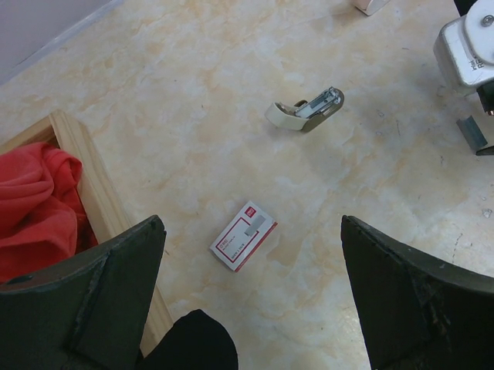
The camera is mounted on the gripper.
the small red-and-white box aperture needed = 0.039 meters
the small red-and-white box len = 0.067 meters
